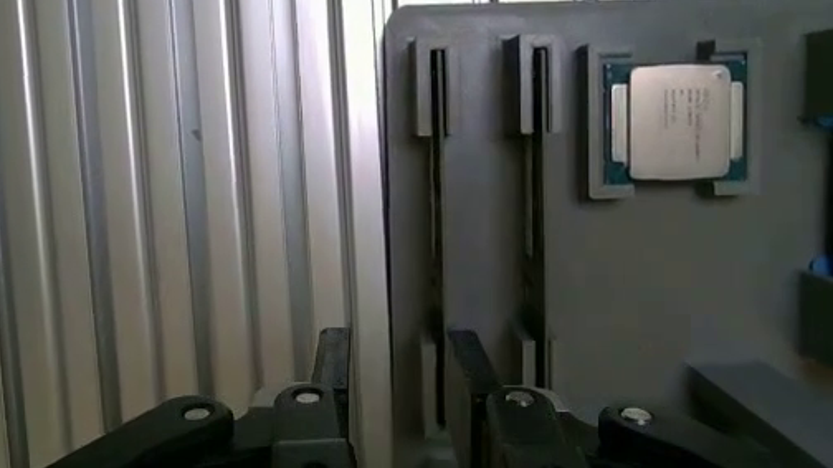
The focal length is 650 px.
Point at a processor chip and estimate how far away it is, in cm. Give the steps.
Position in the image: (680, 101)
Opposite edges: (680, 65), (680, 179)
Size in pixels = 179 - 65 = 114 px
Physical size ≈ 4.2 cm
Depth = focal length × physical size / size in pixels = 650 × 4.2 / 114 = 23.9 cm
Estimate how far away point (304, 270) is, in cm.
26.3
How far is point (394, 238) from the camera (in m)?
0.256
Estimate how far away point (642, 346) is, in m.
0.256
